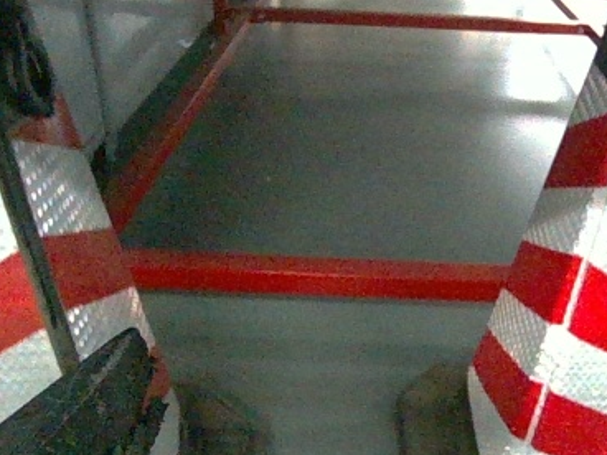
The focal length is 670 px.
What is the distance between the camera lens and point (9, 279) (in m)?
0.46

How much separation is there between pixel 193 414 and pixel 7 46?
19.49 inches

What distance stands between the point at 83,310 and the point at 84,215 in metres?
0.07

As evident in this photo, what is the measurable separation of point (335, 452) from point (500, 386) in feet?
0.83

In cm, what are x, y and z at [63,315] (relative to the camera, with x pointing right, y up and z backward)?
(-16.1, -6.0, -47.5)

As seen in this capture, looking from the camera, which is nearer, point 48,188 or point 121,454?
point 121,454

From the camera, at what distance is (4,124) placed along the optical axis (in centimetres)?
42.6

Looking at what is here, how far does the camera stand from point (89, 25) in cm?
122.2

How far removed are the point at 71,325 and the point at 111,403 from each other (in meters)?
0.41

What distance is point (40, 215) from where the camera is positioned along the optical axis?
0.46 metres

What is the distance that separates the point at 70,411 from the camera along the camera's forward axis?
0.08 m

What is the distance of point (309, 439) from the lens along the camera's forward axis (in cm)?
83.5

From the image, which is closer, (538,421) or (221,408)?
(538,421)

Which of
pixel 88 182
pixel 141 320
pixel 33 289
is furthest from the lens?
pixel 141 320

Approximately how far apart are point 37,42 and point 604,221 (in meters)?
0.43

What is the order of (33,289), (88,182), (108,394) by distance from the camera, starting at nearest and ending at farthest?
(108,394)
(33,289)
(88,182)

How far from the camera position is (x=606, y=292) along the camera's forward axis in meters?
0.52

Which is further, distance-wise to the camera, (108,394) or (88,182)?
(88,182)

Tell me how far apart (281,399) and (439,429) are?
211 millimetres

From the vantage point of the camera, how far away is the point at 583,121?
0.53m

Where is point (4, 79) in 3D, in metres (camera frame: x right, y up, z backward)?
(-0.182, 0.091, -0.429)

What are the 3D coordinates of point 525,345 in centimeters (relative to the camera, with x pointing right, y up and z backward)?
(20.7, -11.1, -60.6)

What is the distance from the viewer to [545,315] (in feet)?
1.85
